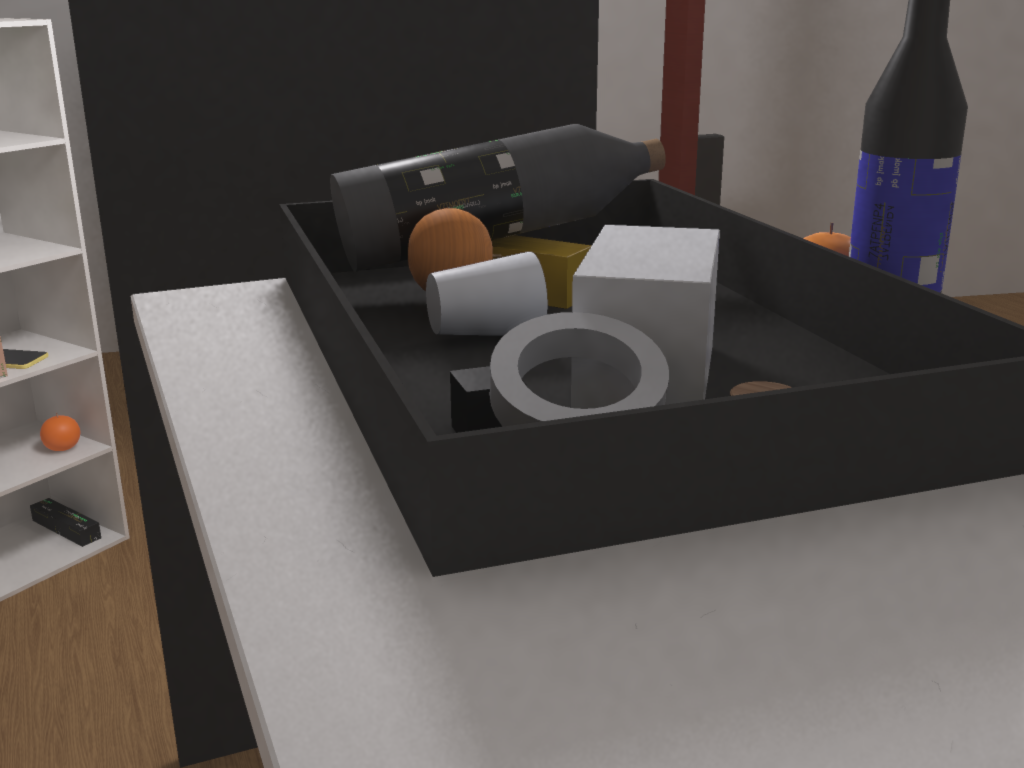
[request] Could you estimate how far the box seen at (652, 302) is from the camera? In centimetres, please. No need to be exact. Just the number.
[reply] 70
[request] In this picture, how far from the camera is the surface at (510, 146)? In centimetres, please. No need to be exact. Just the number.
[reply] 97
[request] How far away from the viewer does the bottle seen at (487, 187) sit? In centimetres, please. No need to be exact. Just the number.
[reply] 95
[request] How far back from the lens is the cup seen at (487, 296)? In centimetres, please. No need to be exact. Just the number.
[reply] 84
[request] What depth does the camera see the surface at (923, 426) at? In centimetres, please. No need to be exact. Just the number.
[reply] 61
